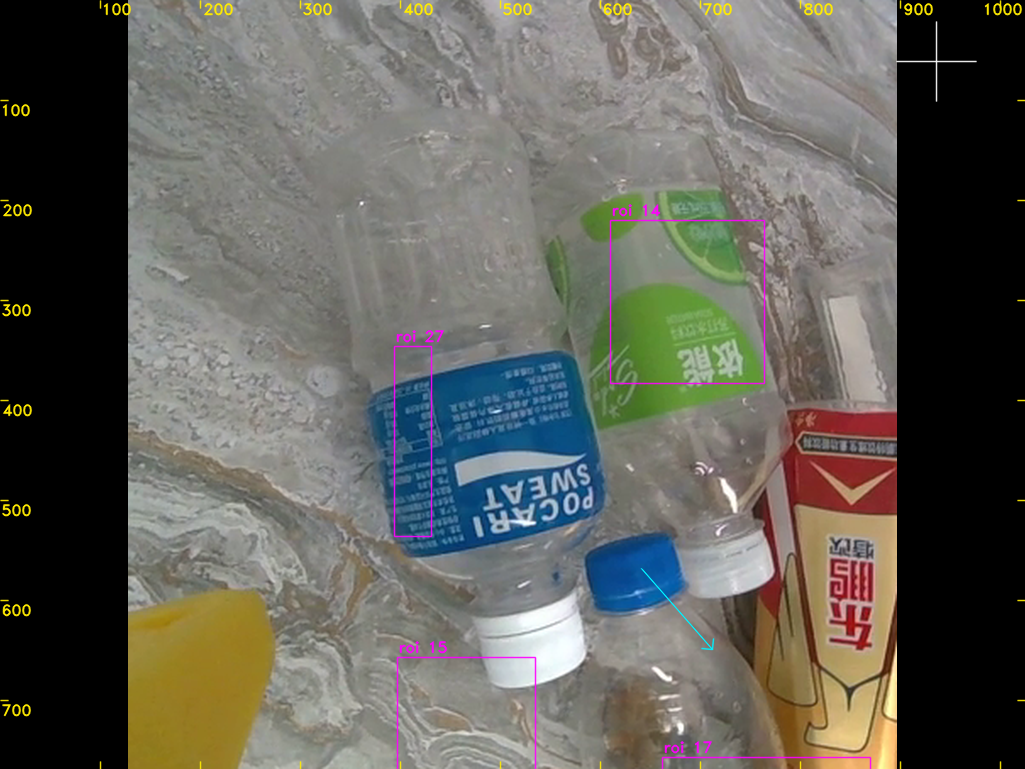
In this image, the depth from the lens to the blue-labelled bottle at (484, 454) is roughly 6.6 inches.
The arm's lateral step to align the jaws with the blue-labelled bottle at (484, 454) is 1.1 inches left.
